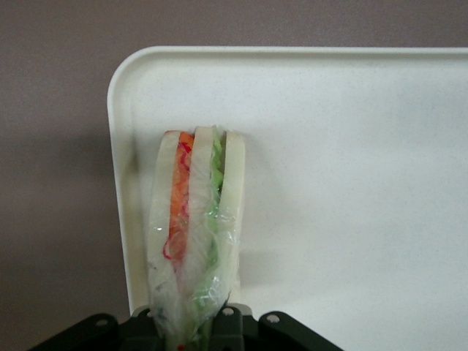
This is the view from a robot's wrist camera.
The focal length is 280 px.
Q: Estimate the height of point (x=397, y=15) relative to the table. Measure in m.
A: 0.000 m
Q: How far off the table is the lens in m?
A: 0.192 m
